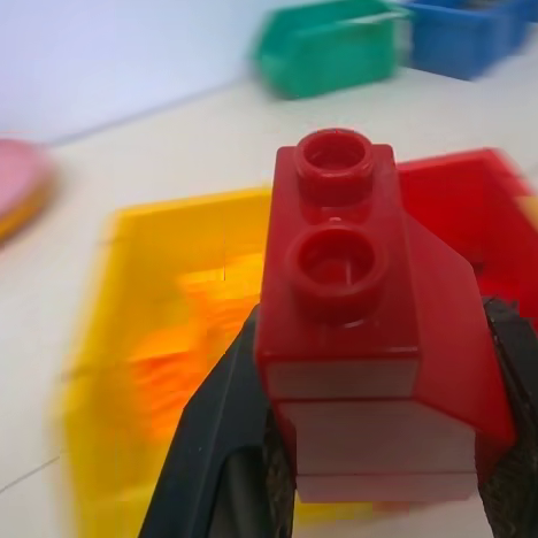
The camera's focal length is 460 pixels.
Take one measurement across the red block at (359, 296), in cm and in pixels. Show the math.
Actual size ≈ 6.7 cm
Endpoints: (317, 132), (413, 500)
Apparent size = sqrt((413 - 317)^2 + (500 - 132)^2) = 380 px
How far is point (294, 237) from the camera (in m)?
0.066
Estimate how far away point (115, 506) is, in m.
0.178
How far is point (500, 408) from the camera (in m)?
0.065
